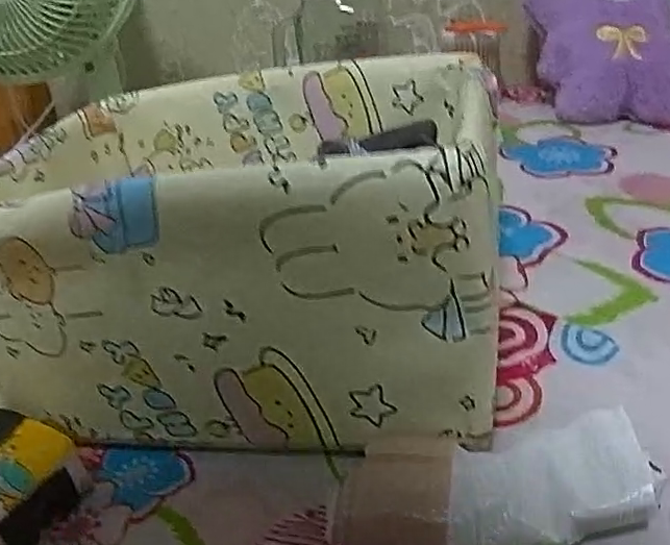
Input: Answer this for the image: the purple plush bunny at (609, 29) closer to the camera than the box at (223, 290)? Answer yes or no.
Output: no
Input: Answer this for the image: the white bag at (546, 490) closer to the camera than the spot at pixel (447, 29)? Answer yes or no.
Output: yes
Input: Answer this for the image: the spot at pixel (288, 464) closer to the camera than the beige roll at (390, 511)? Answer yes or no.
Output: no
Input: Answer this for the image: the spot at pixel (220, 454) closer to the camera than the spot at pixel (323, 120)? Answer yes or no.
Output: yes
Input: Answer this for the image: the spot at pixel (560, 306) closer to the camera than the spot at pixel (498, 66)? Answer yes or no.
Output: yes
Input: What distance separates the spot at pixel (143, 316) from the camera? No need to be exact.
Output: 7 inches
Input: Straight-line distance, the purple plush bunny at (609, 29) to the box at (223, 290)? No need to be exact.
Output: 18 inches
